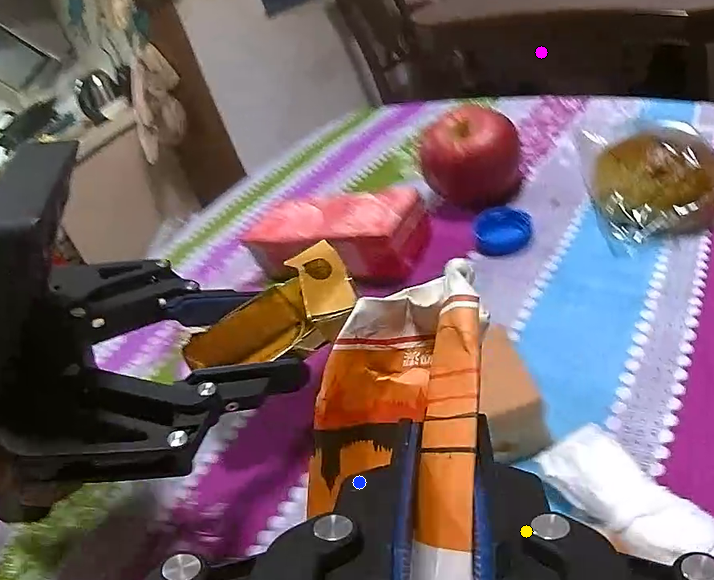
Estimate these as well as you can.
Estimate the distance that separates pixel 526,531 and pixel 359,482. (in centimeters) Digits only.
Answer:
3.5
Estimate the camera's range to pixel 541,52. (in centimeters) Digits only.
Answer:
103.7
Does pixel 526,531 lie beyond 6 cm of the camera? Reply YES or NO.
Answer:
YES
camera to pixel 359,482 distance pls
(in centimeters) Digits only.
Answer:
9.5
